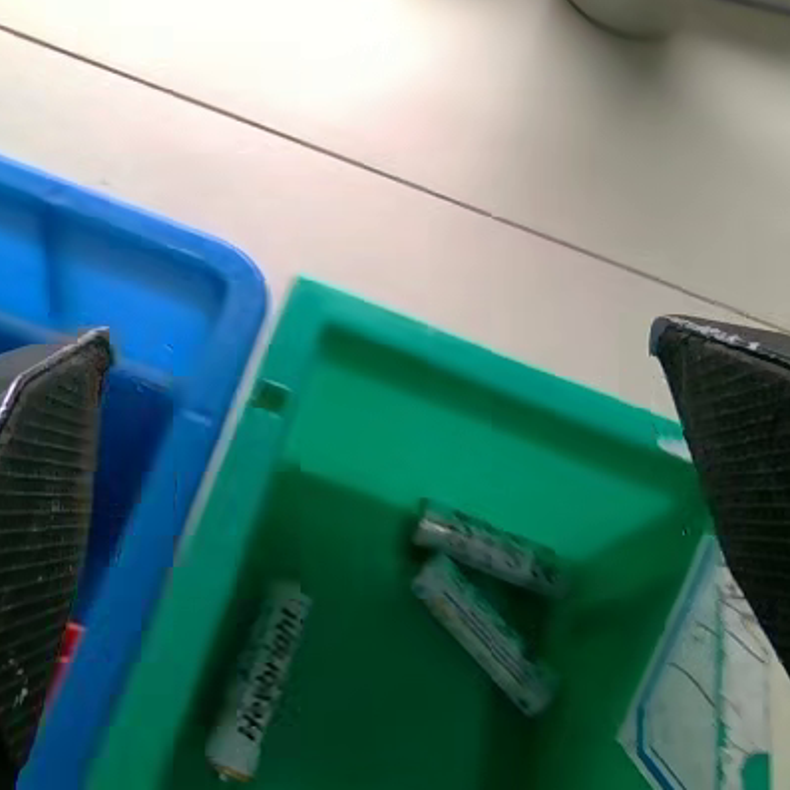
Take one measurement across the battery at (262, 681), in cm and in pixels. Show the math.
Real span ≈ 1.2 cm
Edges: (236, 673), (281, 688)
Span in the image = √((281 − 236)² + (688 − 673)²) = 47 px
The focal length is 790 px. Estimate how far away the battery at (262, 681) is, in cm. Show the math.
Depth = focal length × real span ÷ span in the image = 790 × 1.2 ÷ 47 = 20.2 cm
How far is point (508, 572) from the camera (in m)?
0.220
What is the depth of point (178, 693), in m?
0.136
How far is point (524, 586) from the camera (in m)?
0.223
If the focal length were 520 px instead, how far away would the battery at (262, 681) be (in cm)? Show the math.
Depth = focal length × real span ÷ span in the image = 520 × 1.2 ÷ 47 = 13.3 cm
